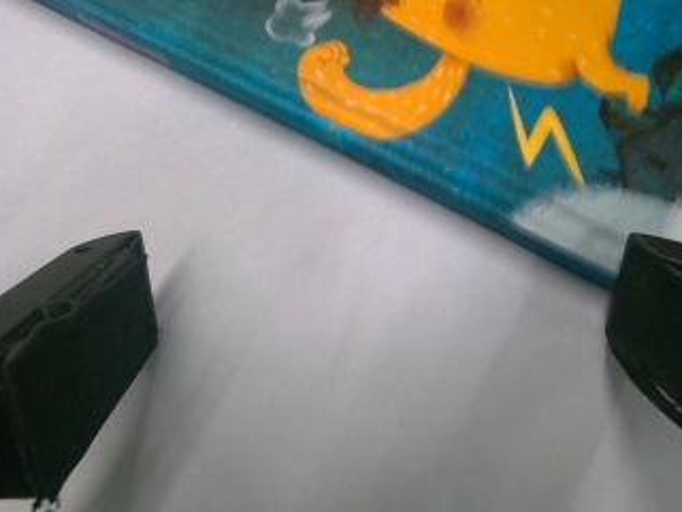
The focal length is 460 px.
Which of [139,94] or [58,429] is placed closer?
[58,429]

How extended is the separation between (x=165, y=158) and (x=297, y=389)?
63 millimetres

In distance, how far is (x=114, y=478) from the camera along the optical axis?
8.8 cm

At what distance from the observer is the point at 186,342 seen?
0.316ft

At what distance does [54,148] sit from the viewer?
0.373 feet

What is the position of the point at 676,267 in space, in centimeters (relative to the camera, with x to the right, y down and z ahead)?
(5.2, 0.2, 7.0)

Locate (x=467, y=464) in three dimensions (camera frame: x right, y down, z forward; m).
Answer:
(0.024, 0.040, 0.088)

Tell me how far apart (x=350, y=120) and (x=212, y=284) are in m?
0.046

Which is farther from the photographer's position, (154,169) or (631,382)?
(154,169)

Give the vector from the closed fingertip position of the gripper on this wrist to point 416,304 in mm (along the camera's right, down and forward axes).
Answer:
(4, 8, -14)

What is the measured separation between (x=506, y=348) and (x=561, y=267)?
0.020 meters

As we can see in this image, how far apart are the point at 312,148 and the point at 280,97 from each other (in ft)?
0.044

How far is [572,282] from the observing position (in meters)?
0.090

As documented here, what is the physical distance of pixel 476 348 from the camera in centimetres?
9.5

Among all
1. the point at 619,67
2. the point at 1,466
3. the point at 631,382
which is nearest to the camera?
the point at 1,466

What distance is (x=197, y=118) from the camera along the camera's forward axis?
11.6 centimetres

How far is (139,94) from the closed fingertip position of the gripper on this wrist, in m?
0.077

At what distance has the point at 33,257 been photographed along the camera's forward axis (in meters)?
0.104

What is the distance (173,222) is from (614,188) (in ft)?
0.317

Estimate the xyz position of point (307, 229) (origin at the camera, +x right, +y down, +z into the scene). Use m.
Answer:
(-0.007, -0.006, 0.105)

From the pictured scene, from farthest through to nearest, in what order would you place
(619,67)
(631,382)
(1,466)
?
(619,67), (631,382), (1,466)

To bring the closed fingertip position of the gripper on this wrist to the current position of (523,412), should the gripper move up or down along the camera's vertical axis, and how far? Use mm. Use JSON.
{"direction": "down", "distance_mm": 29}

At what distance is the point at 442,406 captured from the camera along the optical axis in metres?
0.092

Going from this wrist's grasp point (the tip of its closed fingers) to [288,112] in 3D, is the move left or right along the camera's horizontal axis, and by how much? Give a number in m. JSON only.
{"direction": "left", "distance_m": 0.024}

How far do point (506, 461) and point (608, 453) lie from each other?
0.067ft

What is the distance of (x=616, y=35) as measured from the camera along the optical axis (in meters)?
0.109

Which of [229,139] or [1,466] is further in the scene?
[229,139]
